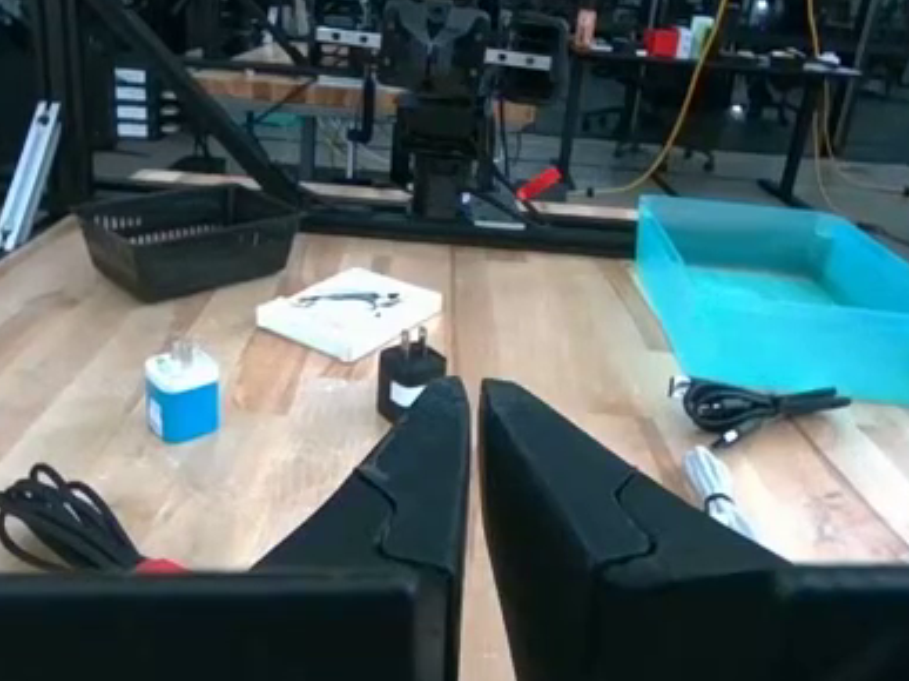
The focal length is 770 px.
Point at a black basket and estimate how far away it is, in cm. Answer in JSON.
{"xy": [196, 240], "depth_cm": 57.7}
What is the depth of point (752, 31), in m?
3.826
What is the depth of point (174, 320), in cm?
54.1
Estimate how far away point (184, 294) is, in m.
0.585
